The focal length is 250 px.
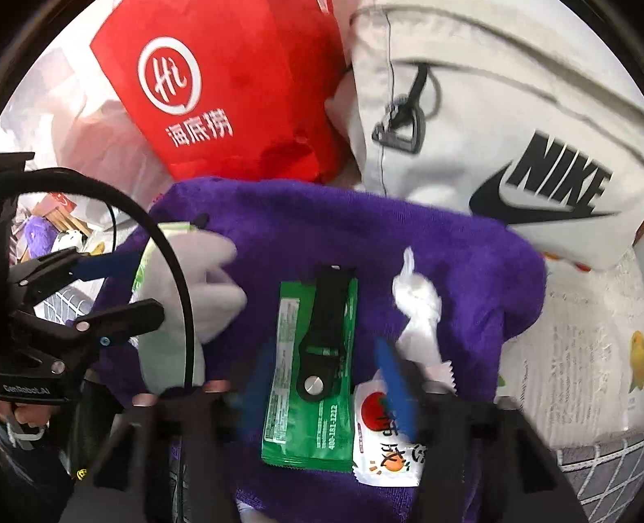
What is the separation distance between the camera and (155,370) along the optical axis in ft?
0.439

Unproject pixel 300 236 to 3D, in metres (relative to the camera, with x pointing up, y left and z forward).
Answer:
(0.020, 0.017, 0.204)

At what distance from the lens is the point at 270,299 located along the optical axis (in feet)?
0.588

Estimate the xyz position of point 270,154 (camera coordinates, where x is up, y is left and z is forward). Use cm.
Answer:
(9.2, 4.5, 20.0)

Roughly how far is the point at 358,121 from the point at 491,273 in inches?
5.64

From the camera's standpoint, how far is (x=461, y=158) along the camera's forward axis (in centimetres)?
12.9

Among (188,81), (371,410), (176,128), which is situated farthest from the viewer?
(176,128)

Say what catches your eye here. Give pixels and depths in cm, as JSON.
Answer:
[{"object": "green packet", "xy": [289, 405], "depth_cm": 13.1}]

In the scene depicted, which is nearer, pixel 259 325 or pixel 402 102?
pixel 402 102

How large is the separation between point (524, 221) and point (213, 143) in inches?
10.51

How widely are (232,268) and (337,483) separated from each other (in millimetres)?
178

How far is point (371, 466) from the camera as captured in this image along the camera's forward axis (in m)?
0.098

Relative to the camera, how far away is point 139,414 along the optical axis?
0.053 metres

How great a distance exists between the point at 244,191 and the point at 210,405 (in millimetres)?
189

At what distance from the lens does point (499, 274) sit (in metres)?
0.122

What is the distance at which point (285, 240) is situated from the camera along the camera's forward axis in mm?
205

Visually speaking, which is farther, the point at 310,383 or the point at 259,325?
the point at 259,325

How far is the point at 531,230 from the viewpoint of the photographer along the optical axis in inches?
5.20
